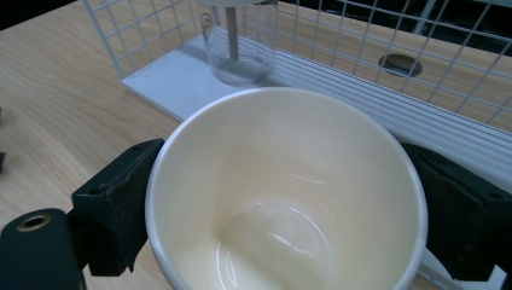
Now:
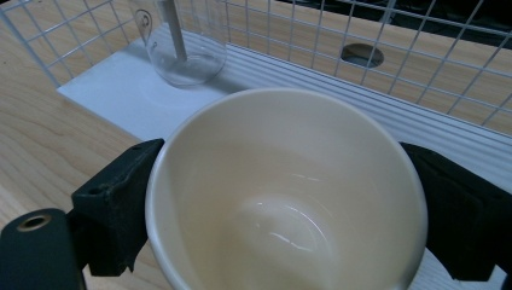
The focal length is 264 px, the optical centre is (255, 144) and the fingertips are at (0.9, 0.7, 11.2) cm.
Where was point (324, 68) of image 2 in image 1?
[365, 75]
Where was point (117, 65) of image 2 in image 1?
[173, 62]
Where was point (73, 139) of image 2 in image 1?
[134, 124]
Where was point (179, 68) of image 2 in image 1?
[230, 67]
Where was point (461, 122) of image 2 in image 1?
[500, 132]
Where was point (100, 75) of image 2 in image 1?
[159, 70]
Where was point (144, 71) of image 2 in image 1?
[198, 69]
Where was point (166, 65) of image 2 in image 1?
[218, 64]
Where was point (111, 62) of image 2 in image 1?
[168, 59]
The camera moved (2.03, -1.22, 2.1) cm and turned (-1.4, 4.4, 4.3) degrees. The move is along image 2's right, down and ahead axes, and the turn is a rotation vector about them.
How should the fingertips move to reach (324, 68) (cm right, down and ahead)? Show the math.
In image 1: (365, 75)
Lens distortion: small
Corrected for the turn = (365, 75) rotated by (1.4, -4.4, -4.3) degrees = (337, 63)
Parallax in x = 337 - 324 = 13 px
Pixels from centre = 337 - 255 = 82 px
Depth = (focal length * move right - pixels from centre * move ahead) / parallax = (264 * 2.03 - 82 * 2.1) / 13 = (535.92 - 172.2) / 13 = 363.72 / 13 = 28.0 cm
Right of the camera = (x - centre x) * depth / focal length = (324 - 255) * 28.0 / 264 = 7.3 cm
Down from the camera = (y - centre y) * depth / focal length = (68 - 144) * 28.0 / 264 = -8.1 cm
From the fingertips = (right, down, depth) - fingertips = (7.3, -8.1, 28.0) - (0.9, 0.7, 11.2) = (6.4, -8.8, 16.8) cm
Between the fingers? no
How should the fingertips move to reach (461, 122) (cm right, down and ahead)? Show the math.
In image 1: (500, 132)
Lens distortion: small, but the shift is too small to rely on once the turn is undone
Estimated depth: about 21.2 cm
Right of the camera: about 16.8 cm
Down from the camera: about -1.8 cm
From the fingertips = (right, down, depth) - fingertips = (16.8, -1.8, 21.2) - (0.9, 0.7, 11.2) = (15.9, -2.5, 10.0) cm
Between the fingers? no
